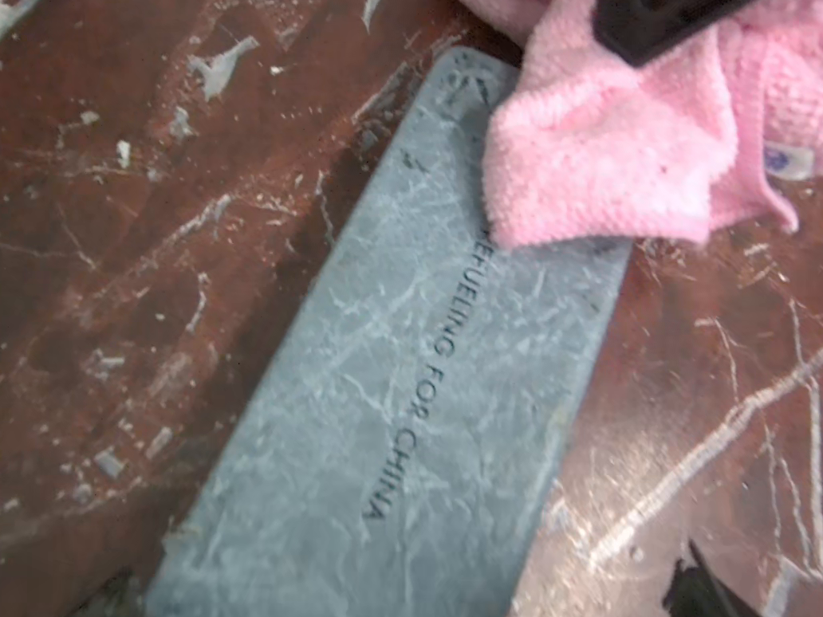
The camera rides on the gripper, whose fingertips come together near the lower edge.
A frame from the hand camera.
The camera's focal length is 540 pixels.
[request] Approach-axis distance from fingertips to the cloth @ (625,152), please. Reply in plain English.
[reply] 5.6 centimetres in the pointing direction.
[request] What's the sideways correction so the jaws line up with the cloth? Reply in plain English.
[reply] About 4.8 centimetres right.
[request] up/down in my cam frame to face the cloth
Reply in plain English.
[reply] The gripper should go up.
